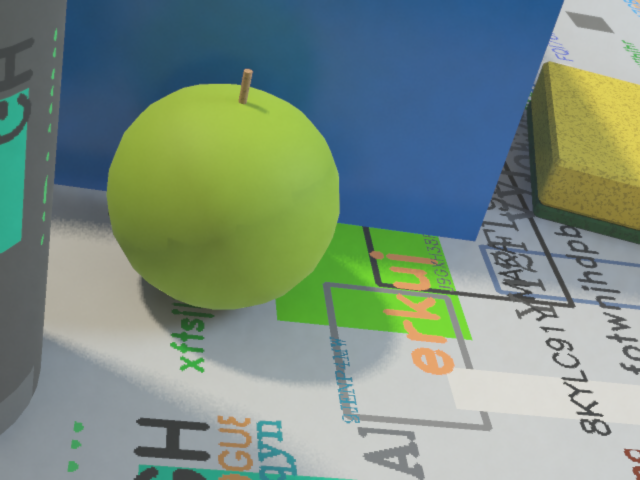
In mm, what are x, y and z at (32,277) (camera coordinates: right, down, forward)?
(-67, 9, 230)

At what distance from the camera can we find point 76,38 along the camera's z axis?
1.051 feet

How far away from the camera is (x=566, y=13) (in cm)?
62.9

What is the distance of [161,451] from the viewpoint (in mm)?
261

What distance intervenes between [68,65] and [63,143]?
0.098 feet

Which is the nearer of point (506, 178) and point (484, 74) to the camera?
point (484, 74)

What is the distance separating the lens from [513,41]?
33.2cm

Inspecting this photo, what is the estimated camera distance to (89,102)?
334mm

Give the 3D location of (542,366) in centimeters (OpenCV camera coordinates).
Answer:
(7.4, 4.2, 32.5)

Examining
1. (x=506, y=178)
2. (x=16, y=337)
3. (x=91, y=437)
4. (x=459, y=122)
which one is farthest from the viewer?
(x=506, y=178)

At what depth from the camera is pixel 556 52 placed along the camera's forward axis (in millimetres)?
567

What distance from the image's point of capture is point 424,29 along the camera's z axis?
0.33 meters

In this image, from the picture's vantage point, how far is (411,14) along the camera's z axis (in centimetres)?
32.4

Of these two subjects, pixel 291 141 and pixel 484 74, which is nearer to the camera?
pixel 291 141

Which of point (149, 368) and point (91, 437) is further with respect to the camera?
point (149, 368)

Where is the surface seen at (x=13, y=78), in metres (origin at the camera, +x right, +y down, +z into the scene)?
(-0.059, -0.031, 0.190)

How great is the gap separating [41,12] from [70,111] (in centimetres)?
14.8

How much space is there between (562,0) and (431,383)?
0.13m

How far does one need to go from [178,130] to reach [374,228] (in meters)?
0.12

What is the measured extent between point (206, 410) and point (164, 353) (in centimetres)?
2.5

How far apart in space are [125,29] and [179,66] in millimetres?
21

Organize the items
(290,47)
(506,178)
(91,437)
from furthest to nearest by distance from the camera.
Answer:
(506,178) > (290,47) > (91,437)

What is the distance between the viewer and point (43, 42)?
0.20 metres
